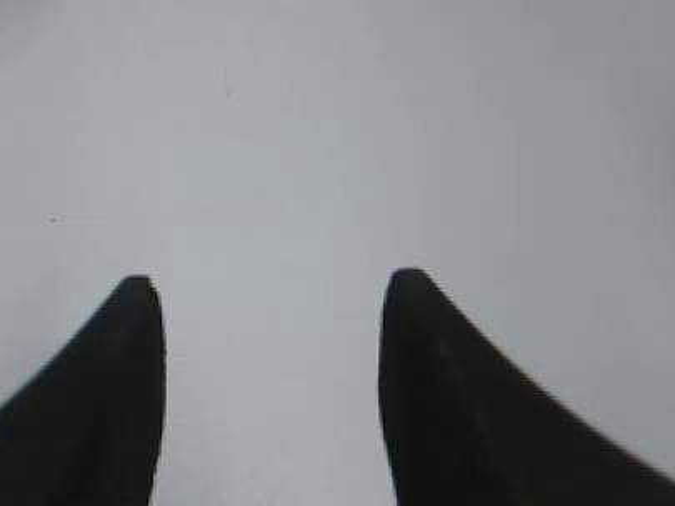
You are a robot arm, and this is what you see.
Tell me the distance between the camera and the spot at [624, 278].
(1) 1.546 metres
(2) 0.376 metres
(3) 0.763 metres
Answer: 2
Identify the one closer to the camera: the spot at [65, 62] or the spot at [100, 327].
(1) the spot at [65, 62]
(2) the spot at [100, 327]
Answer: 2
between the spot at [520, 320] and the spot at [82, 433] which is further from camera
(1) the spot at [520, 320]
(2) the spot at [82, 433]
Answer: 1
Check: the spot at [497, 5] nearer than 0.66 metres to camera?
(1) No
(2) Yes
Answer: 2
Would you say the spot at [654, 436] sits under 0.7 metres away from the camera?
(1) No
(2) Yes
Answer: 2
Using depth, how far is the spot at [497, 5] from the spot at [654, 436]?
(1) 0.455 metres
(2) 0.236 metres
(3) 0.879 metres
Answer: 2
